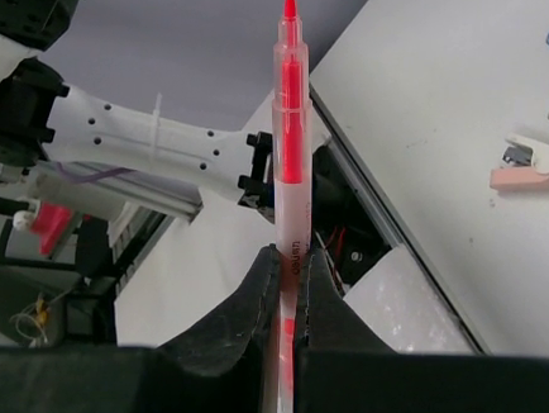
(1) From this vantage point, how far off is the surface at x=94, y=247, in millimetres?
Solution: 1719 mm.
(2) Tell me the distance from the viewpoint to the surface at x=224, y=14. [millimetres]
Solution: 718 mm.
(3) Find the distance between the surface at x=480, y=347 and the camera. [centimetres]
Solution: 42.3 cm.
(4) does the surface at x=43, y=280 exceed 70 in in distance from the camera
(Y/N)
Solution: Y.
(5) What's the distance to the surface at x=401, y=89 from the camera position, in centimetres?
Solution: 59.7 cm.
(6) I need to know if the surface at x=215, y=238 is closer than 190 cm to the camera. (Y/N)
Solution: Y.
